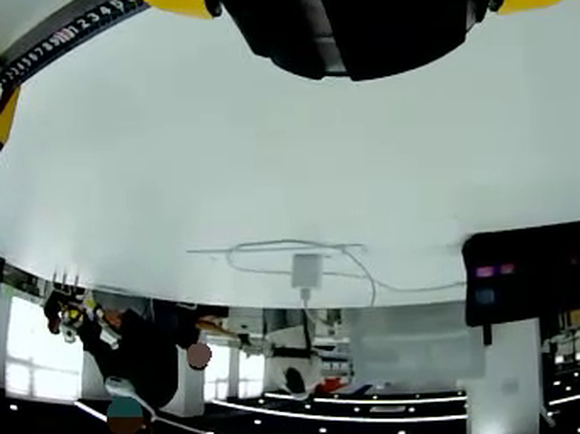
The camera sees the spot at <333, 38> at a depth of 8.2 cm.
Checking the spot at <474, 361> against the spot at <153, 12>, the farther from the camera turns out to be the spot at <474, 361>.
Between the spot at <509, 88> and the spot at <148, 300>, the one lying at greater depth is the spot at <148, 300>.
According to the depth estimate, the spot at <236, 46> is 18.9 cm from the camera.
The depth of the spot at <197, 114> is 25.4 cm.
